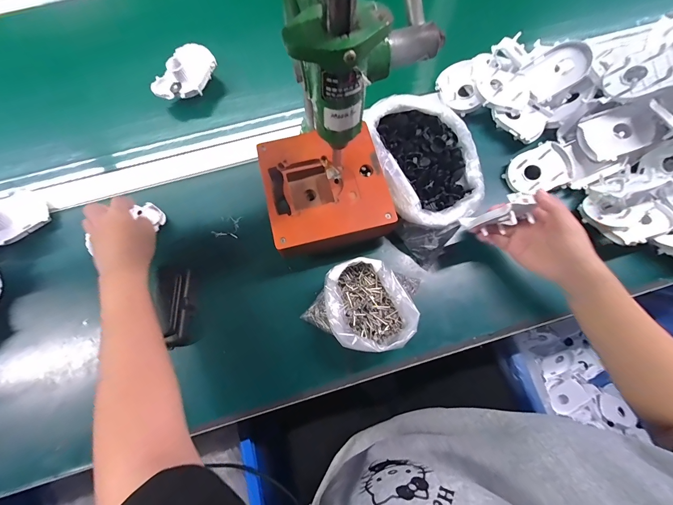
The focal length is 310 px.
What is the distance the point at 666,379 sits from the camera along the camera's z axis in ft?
1.043

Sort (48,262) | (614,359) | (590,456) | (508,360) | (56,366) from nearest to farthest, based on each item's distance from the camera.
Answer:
(590,456)
(614,359)
(56,366)
(48,262)
(508,360)

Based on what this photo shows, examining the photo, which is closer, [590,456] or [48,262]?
[590,456]

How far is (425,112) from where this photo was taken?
449 millimetres

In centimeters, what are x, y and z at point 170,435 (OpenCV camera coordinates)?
(-15.0, 16.5, 28.0)

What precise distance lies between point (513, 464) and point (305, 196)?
1.176ft

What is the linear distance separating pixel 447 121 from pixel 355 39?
293mm

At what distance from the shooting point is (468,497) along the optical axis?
246 mm

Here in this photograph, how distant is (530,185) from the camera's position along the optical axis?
44.7 cm

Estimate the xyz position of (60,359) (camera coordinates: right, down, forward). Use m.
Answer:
(-0.354, 0.137, 0.398)

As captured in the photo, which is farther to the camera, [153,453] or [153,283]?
[153,283]

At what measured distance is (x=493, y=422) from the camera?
324 millimetres

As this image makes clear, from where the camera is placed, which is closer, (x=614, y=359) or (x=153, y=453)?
(x=153, y=453)

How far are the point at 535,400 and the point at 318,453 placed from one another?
14.58 inches

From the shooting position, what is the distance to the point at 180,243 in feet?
1.414

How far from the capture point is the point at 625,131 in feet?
1.375

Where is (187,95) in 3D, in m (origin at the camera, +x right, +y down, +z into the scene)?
(-0.234, -0.246, 0.488)

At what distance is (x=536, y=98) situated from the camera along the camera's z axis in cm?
46.9

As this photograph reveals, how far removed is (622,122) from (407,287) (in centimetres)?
37.0

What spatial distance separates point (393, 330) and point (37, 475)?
447 millimetres

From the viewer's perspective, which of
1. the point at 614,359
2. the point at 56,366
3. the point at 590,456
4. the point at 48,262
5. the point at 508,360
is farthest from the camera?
the point at 508,360

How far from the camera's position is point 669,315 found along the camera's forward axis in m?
0.590

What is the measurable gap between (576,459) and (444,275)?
0.758 ft
